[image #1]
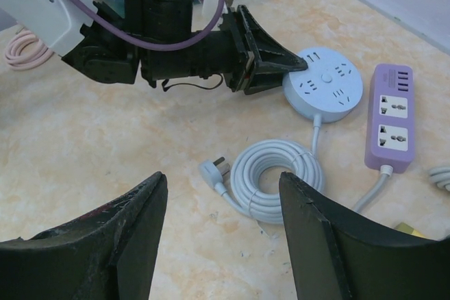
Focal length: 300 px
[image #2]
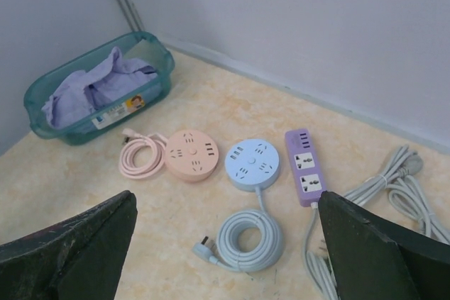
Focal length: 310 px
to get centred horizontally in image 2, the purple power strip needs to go left.
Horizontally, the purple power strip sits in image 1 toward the right.
